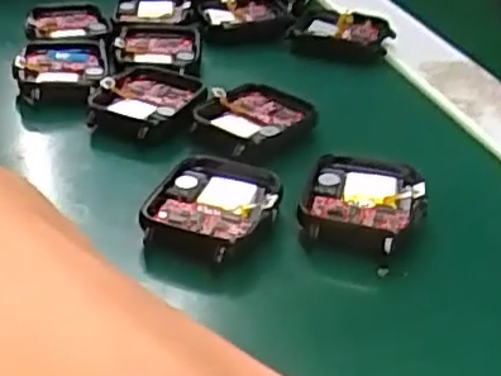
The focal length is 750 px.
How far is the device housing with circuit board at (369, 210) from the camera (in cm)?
24.1
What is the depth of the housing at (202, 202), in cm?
23.7
